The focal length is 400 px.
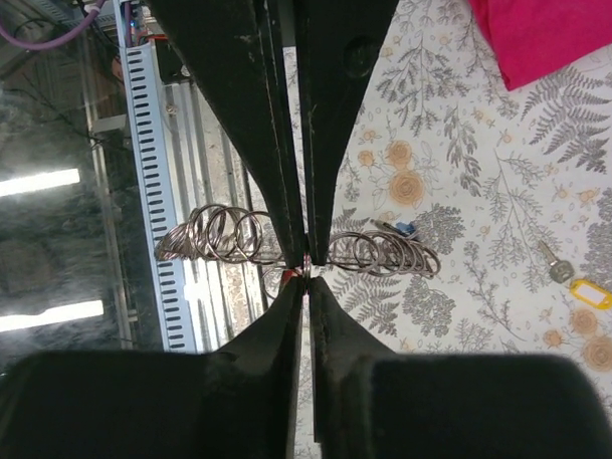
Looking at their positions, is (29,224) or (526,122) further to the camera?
(29,224)

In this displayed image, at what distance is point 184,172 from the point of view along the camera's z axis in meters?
0.474

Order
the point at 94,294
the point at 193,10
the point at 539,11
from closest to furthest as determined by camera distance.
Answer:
the point at 193,10 → the point at 539,11 → the point at 94,294

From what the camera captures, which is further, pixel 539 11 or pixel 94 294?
pixel 94 294

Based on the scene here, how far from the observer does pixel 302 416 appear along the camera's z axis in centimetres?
46.0

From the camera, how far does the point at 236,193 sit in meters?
0.469

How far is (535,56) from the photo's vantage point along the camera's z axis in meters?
0.427

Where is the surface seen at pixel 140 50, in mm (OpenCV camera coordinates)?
(-202, -219, 480)

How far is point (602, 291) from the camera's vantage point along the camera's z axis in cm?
42.9

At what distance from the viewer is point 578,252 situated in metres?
0.438

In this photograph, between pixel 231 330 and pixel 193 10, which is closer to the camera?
pixel 193 10

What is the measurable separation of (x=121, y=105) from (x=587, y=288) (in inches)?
23.06

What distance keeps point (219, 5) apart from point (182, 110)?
439 mm

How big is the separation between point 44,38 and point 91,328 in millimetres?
367

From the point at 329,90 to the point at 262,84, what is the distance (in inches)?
0.60

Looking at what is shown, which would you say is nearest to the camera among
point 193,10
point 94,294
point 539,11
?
point 193,10

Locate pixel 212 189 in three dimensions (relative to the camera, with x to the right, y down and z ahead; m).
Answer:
(-0.111, -0.048, 0.472)

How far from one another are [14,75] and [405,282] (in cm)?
54.8

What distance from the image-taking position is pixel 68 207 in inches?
19.18

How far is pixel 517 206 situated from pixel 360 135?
0.644 ft

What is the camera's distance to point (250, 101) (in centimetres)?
8.9

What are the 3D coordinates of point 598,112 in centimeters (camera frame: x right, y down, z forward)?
(33.0, -13.2, 43.7)

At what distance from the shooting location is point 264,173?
106mm
